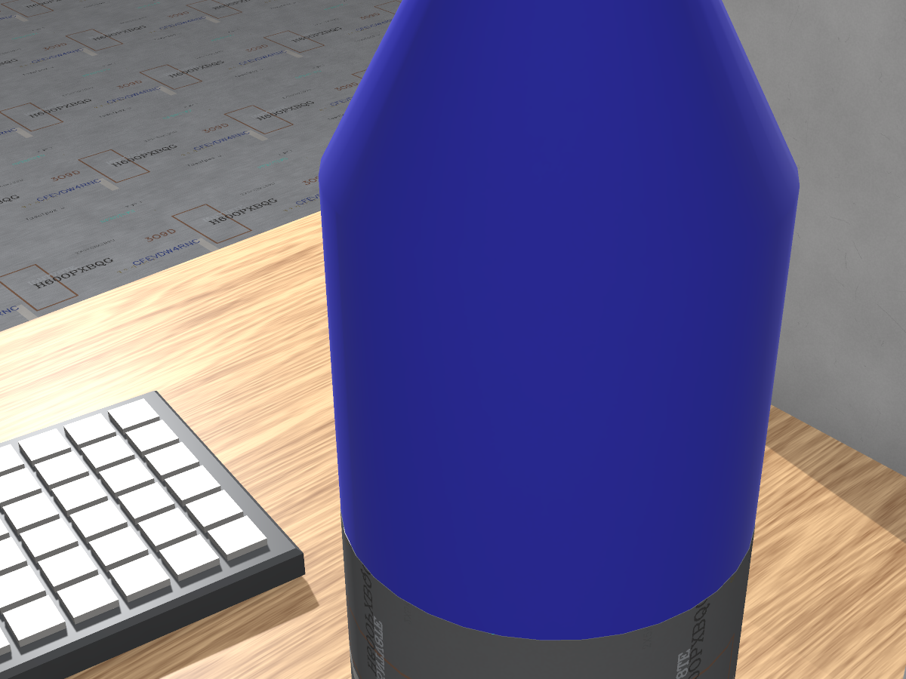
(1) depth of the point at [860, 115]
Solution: 0.51 metres.
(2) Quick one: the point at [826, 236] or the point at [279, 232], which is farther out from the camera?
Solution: The point at [279, 232].
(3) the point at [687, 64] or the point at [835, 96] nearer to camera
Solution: The point at [687, 64].
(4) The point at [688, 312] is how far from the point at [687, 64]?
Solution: 0.04 metres.
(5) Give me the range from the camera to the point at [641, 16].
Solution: 0.22 metres.
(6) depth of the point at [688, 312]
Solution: 0.23 metres.
